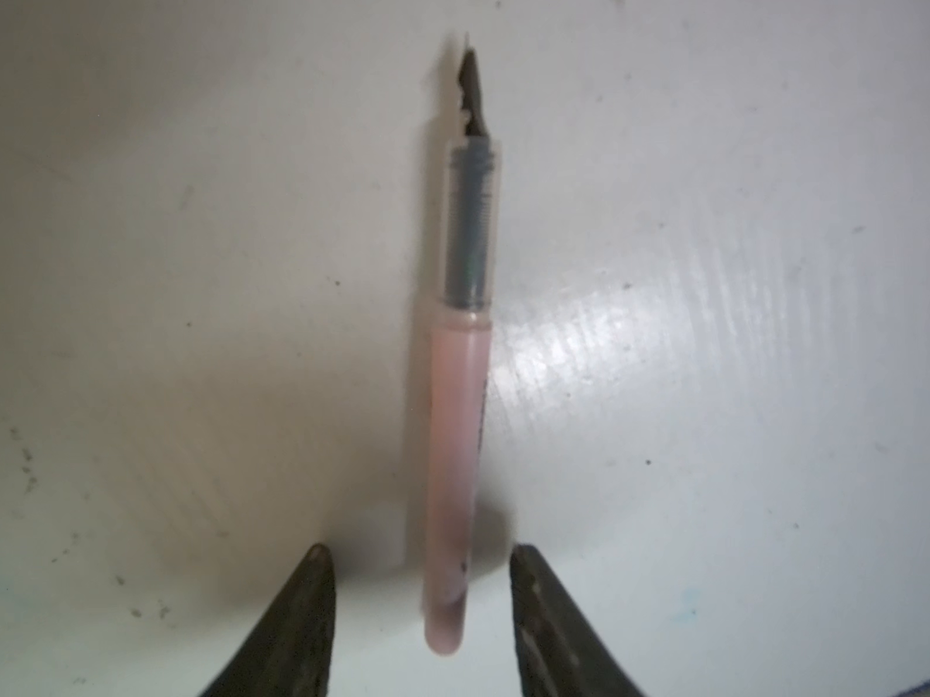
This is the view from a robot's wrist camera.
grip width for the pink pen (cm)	1.2
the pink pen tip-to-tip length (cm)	11.7
